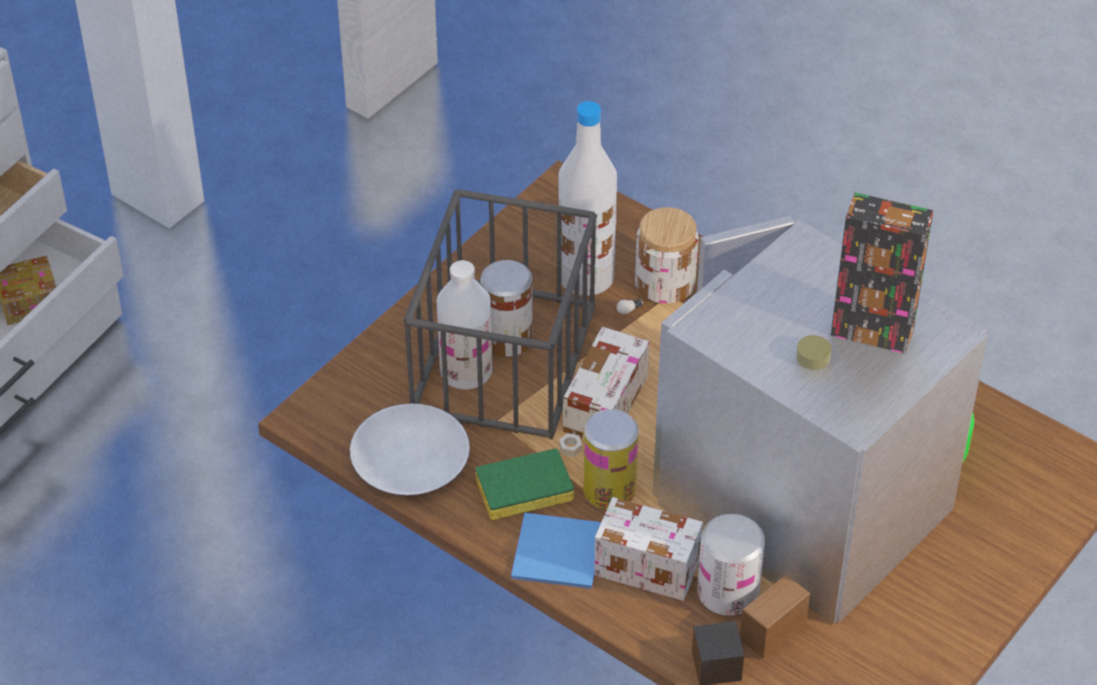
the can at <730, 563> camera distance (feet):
9.0
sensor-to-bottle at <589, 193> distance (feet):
10.0
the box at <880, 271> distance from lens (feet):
8.5
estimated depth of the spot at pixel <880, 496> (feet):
8.8
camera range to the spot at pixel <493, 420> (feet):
9.9
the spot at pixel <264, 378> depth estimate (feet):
13.5
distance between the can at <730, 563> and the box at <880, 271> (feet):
1.3
